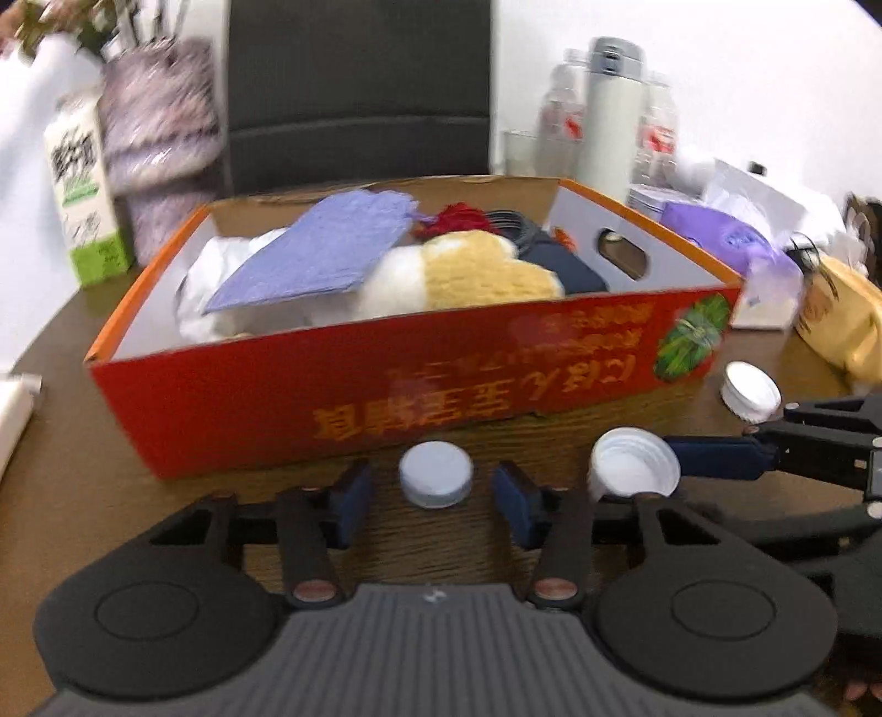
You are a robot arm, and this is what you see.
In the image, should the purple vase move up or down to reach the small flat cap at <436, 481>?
Down.

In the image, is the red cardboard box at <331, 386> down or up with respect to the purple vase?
Down.

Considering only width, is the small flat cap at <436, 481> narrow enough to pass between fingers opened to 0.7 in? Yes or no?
No.

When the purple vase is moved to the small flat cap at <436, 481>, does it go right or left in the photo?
Right.

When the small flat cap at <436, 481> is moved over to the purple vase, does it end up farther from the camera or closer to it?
Farther.

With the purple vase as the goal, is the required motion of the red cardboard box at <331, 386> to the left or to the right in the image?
Left.

